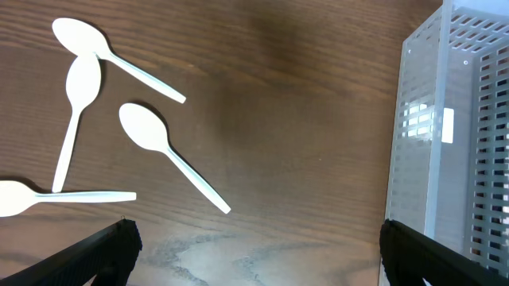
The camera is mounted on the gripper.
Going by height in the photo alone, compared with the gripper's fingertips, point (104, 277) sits lower.
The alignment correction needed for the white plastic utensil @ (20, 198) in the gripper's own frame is 26 cm to the left and 10 cm down.
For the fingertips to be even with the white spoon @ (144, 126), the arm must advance 20 cm.
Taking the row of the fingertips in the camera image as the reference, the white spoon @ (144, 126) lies above it.
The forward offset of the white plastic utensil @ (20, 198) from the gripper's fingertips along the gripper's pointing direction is 15 cm.
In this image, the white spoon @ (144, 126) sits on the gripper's left.
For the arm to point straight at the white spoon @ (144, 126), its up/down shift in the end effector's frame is 4 cm down.
